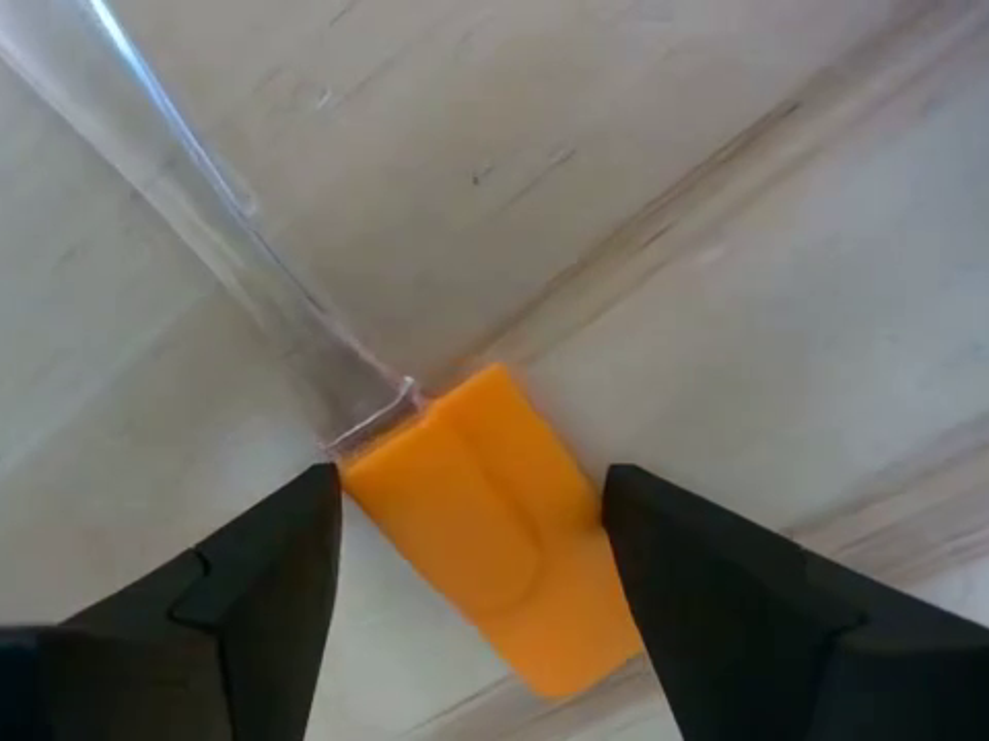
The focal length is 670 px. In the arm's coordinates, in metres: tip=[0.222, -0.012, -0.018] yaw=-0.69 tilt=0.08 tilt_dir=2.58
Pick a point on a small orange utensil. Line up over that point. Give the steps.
Small orange utensil: at (505, 525)
Where the gripper would land: (479, 492)
Offset right in the image ≈ 0.004 m
Offset up in the image ≈ 0.002 m
Image right, in the arm's axes = (cos(yaw), sin(yaw)) = (cos(-0.69), sin(-0.69)) = (0.771, -0.637)
Image up, in the arm's axes = (-sin(yaw), cos(yaw)) = (0.637, 0.771)
Move = offset right · image right + offset up · image up = 0.004 · (0.771, -0.637) + 0.002 · (0.637, 0.771) = (0.004, -0.001) m
Goal = tip + move = (0.222, -0.012) + (0.004, -0.001) = (0.226, -0.013) m
Length of the move = √(0.004² + (-0.001)²) = 0.004 m
Lined up before the move (within 0.02 m)? 0.004 < 0.02, so yes
